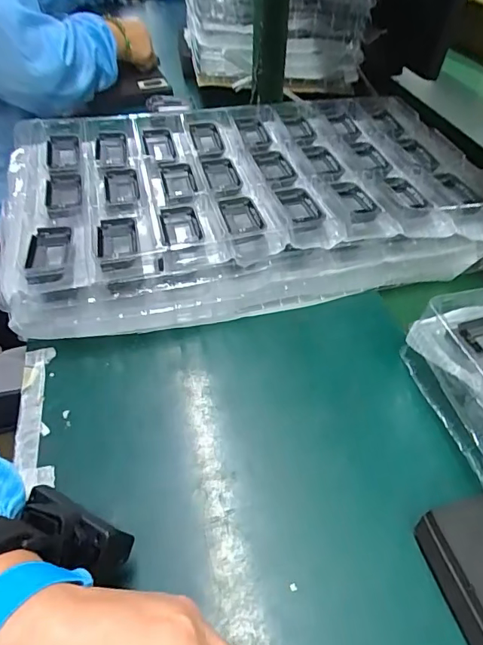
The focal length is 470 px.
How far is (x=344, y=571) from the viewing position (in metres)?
0.299

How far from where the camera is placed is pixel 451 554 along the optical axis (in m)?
0.274

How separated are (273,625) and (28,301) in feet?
0.991

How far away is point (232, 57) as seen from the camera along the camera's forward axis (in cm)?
65.3

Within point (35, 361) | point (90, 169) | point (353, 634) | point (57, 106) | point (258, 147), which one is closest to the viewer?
point (353, 634)

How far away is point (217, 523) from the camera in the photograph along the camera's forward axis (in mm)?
324

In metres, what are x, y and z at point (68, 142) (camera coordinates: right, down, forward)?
(-0.185, -0.192, 0.522)

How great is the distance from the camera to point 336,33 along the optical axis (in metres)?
0.683

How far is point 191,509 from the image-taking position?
329mm

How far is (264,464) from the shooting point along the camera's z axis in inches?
14.01

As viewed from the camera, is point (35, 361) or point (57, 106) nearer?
point (35, 361)

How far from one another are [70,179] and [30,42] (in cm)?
24.5

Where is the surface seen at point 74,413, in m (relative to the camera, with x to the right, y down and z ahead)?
(-0.137, 0.075, 0.389)

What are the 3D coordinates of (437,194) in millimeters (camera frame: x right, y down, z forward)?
(215, -140, 508)

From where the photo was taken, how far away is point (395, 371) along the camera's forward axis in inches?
16.45

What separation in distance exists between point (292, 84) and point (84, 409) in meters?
0.595

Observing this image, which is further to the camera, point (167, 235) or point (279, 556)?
point (167, 235)

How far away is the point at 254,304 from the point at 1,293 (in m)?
0.219

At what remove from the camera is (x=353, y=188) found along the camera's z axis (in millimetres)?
487

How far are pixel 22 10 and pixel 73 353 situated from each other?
420 millimetres

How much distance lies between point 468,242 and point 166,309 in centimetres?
31.2

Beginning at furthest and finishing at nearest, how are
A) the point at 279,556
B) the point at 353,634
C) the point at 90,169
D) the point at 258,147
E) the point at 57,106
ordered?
the point at 57,106 > the point at 258,147 > the point at 90,169 > the point at 279,556 > the point at 353,634

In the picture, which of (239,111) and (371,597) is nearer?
(371,597)
